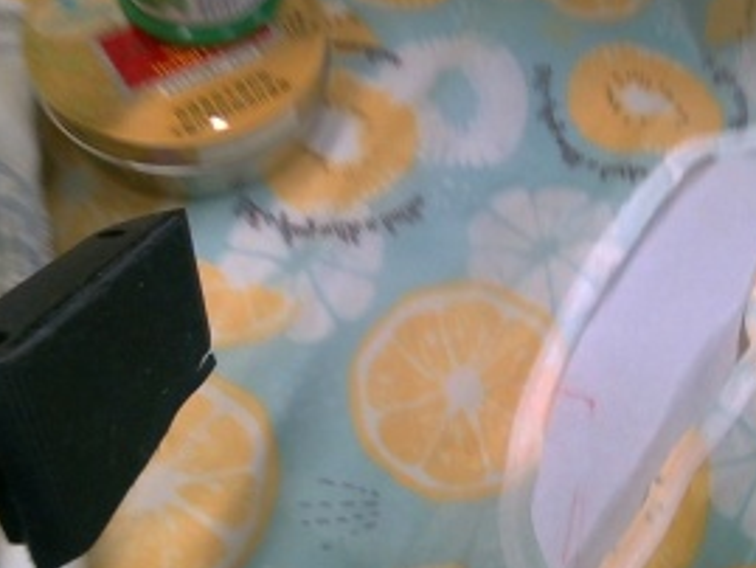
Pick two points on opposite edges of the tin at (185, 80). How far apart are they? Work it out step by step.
Actual size ≈ 6.4 cm
Opposite edges: (35, 85), (325, 77)
Size in pixels = √((325 - 35)² + (85 - 77)²) = 290 px
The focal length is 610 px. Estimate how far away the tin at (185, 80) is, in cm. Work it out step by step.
Distance = focal length · actual size / size in pixels = 610 · 6.4 / 290 = 13.5 cm
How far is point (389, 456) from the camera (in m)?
0.138
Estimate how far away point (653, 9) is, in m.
0.200
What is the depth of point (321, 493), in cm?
13.3
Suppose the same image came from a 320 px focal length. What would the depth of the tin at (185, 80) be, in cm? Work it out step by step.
Distance = focal length · actual size / size in pixels = 320 · 6.4 / 290 = 7.1 cm
